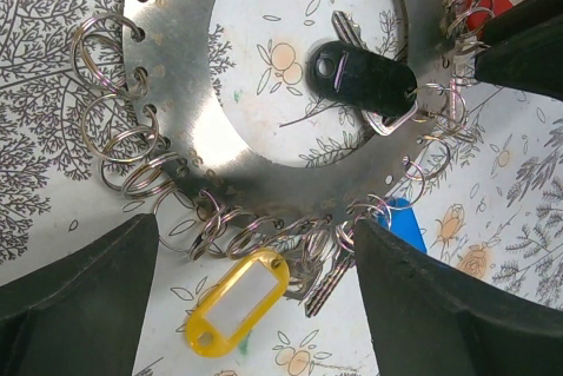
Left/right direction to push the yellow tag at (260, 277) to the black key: right.
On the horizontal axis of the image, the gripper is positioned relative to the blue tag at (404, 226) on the left.
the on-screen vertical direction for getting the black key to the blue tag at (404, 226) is down
